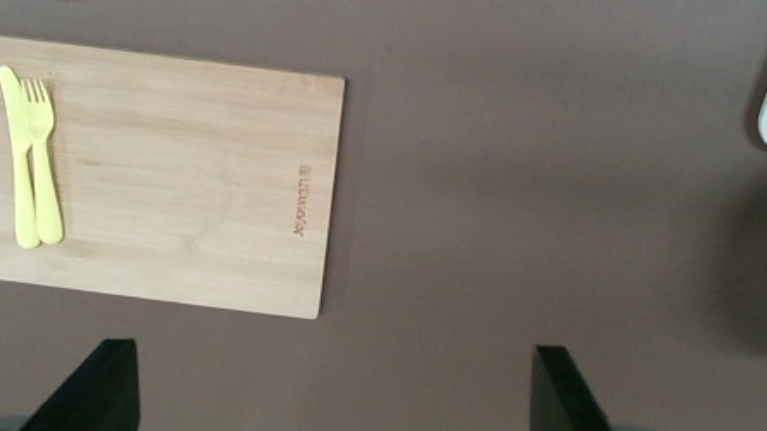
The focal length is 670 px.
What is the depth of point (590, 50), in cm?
59.9
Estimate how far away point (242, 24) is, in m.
0.595
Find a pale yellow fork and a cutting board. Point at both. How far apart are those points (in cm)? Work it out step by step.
Pale yellow fork: at (40, 112), depth ≈ 60.0 cm
Cutting board: at (193, 166), depth ≈ 61.5 cm
Gap in the image plane ≈ 14.4 cm
Depth gap = 61.5 - 60.0 = 1.5 cm
Total distance = sqrt(gap in the image plane^2 + depth gap^2) = sqrt(14.4^2 + 1.5^2) = 14.5 cm
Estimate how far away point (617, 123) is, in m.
0.614
